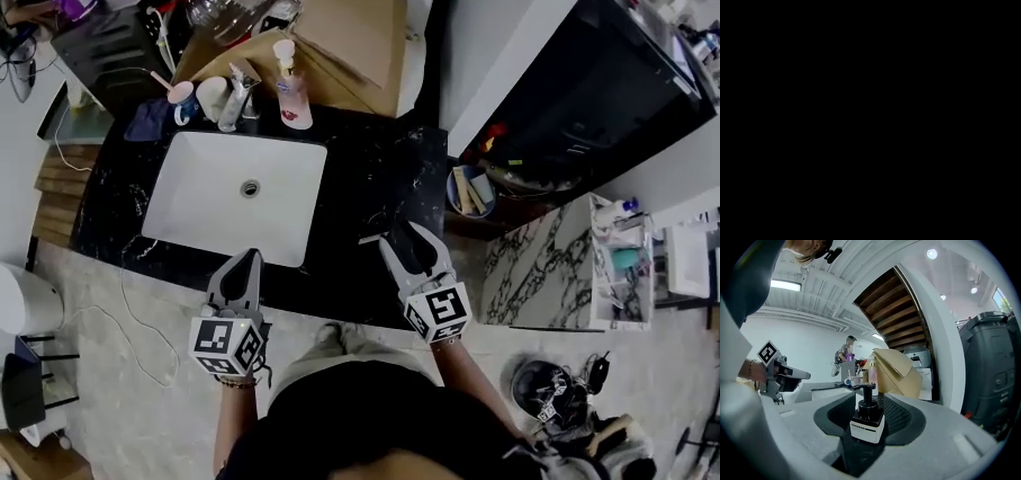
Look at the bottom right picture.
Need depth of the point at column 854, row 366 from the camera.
95.0 cm
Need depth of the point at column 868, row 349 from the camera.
344.0 cm
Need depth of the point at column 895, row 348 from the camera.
243.2 cm
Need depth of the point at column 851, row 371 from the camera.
100.7 cm
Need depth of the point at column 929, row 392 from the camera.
56.3 cm
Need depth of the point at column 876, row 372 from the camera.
45.1 cm
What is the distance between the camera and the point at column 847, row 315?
213.2 cm
